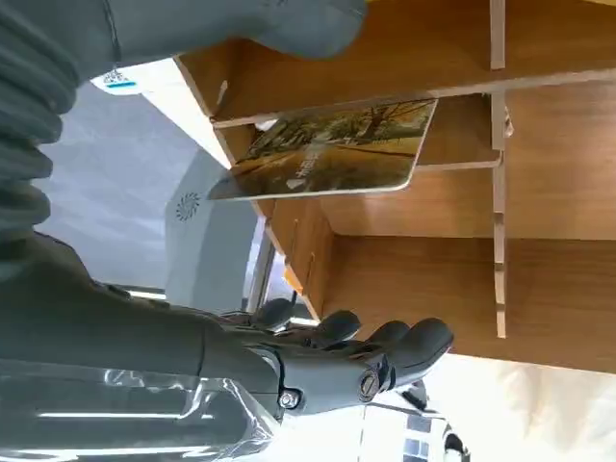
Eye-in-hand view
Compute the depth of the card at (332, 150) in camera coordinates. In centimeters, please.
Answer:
11.3 cm.
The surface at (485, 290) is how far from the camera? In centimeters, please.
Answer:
20.9 cm.
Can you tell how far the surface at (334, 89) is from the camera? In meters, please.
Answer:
0.132 m.
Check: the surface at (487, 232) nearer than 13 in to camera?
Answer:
Yes.
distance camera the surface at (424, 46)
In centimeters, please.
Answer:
12.5 cm.
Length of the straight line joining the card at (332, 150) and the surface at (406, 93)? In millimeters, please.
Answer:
30 mm.
